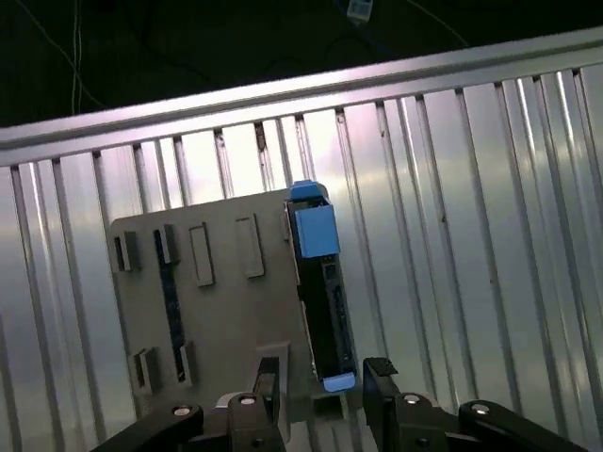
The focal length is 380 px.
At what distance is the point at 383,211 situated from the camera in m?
0.363

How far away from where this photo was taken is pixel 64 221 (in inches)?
14.16

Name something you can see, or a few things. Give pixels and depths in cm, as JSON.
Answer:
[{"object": "disk", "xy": [320, 282], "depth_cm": 20.3}, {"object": "gray holder", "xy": [216, 300], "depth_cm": 34.8}]

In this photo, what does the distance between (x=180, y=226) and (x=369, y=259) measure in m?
0.183

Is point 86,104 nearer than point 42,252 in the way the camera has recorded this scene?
No

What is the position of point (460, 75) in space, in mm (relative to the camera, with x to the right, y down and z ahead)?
(158, -152, 365)

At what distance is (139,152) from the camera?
0.365 m

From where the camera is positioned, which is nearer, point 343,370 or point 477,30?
point 343,370

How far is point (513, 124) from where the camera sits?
1.201 ft

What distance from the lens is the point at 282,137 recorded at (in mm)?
365

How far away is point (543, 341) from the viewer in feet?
1.190

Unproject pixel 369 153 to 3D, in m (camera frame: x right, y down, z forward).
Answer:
(0.069, -0.075, 0.364)

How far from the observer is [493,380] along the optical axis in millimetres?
360

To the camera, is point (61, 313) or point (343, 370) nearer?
point (343, 370)

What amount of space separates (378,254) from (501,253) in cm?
12.2

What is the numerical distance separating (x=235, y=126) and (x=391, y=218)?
176 mm

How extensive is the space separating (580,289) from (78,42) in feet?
4.831

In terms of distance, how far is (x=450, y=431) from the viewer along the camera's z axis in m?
0.105
